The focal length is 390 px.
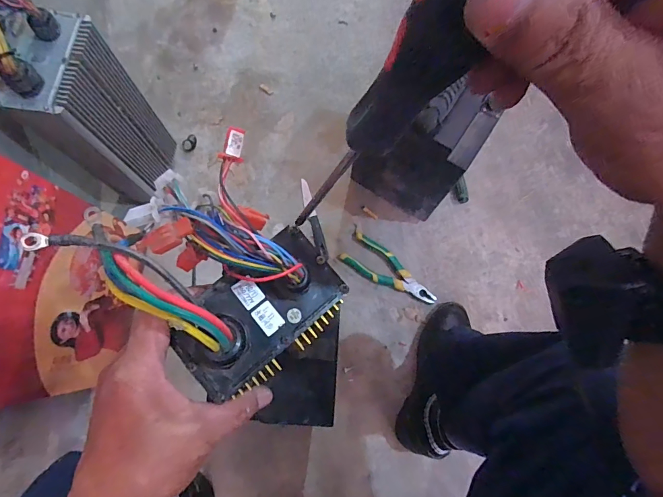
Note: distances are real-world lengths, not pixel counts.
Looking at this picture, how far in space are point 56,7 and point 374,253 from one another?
2.288 feet

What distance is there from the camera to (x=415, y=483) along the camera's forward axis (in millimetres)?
697

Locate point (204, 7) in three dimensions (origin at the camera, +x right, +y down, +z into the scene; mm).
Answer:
(-287, -541, 848)

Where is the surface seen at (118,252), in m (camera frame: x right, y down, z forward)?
(-0.110, 0.002, 0.193)

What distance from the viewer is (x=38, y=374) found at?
474 mm

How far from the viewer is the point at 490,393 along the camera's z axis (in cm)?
40.3

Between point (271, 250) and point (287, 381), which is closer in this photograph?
point (271, 250)

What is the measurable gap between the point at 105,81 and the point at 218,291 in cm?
42.1

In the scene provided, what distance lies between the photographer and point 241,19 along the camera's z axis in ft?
2.811

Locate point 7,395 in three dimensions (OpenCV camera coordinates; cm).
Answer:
(-37.9, 17.3, 43.0)

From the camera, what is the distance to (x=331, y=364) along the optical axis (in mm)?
475

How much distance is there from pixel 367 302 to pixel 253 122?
0.441m

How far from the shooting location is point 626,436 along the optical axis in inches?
9.56

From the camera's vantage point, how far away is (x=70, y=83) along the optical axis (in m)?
0.445

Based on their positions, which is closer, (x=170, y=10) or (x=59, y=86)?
(x=59, y=86)

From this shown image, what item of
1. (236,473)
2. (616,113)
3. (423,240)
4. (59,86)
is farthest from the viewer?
(423,240)

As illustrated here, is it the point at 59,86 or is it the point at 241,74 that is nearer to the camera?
the point at 59,86

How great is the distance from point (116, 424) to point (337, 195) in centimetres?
61.5

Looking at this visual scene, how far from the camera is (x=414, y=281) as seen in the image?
75.5 cm

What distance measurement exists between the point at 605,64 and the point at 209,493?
0.770 metres

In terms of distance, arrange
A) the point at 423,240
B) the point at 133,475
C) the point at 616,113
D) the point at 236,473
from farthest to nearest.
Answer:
the point at 423,240, the point at 236,473, the point at 133,475, the point at 616,113

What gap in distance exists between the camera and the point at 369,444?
0.708 metres

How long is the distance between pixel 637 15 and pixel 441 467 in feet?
2.448
